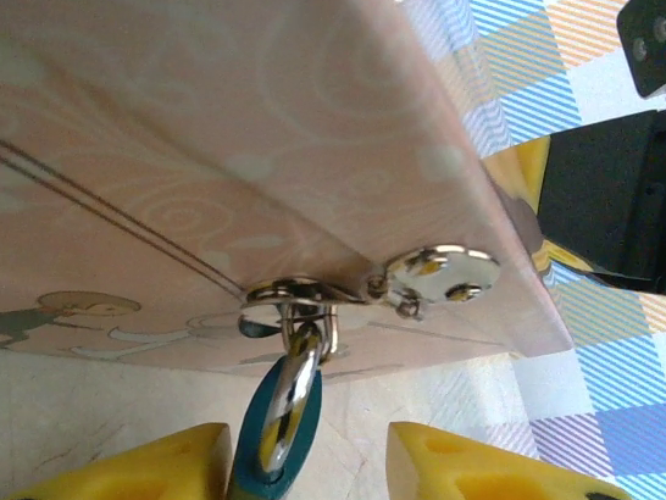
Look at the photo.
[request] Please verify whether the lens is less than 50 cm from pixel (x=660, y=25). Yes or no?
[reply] yes
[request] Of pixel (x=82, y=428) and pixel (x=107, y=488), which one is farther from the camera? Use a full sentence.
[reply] As for pixel (x=107, y=488) and pixel (x=82, y=428), the farther away is pixel (x=82, y=428).
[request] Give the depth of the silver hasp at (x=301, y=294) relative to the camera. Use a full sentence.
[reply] The z-distance from the camera to the silver hasp at (x=301, y=294) is 7.5 cm.
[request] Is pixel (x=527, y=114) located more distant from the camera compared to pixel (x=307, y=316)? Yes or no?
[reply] yes
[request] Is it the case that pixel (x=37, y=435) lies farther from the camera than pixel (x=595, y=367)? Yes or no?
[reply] no
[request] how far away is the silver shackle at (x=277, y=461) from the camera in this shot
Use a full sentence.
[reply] In camera coordinates, the silver shackle at (x=277, y=461) has a depth of 7.2 cm.
